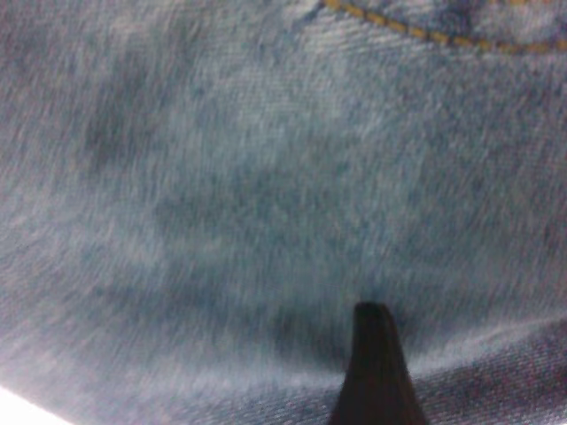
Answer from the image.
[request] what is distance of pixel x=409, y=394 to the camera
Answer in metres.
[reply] 0.090 metres
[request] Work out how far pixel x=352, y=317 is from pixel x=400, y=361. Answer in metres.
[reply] 0.026 metres
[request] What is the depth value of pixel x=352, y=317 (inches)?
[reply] 4.9 inches
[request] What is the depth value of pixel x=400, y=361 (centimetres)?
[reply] 10.0 centimetres
